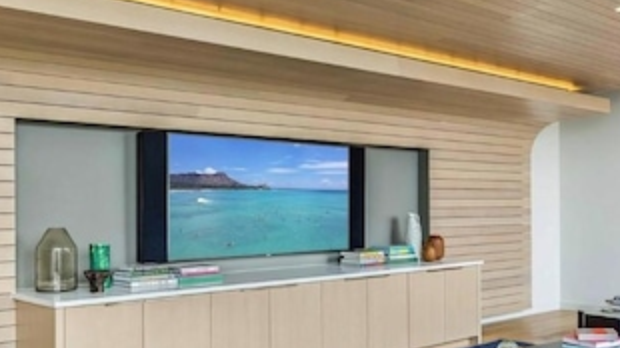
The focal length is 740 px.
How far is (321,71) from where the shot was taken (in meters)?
5.02

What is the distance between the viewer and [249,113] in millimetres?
5604

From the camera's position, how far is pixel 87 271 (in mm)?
4574

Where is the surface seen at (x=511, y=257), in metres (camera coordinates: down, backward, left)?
(0.88, -7.68, -2.15)

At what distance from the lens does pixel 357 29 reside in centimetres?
501

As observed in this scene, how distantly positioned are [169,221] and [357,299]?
146 centimetres

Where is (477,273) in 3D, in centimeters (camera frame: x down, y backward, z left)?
(88, -641, -148)

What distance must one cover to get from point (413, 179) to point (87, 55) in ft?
10.9

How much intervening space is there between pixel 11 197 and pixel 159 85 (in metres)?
1.18

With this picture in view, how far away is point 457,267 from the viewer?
6.23 meters

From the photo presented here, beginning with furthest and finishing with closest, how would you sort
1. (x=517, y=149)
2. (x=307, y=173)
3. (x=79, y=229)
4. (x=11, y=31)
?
(x=517, y=149)
(x=307, y=173)
(x=79, y=229)
(x=11, y=31)

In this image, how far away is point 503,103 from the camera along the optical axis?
6.42m

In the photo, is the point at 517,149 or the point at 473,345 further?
the point at 517,149

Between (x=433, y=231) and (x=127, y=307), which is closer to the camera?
(x=127, y=307)

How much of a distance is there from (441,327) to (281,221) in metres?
1.62

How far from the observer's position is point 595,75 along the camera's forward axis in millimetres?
6575

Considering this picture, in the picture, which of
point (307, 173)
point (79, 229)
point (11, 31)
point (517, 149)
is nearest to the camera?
point (11, 31)

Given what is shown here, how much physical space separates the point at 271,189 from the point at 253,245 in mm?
449

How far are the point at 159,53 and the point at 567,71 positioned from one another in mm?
3689

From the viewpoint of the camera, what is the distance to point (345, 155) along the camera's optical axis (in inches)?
245

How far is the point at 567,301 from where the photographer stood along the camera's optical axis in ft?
27.2

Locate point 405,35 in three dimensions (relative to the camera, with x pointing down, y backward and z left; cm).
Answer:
(-95, -517, -67)

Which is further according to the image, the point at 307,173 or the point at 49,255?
the point at 307,173
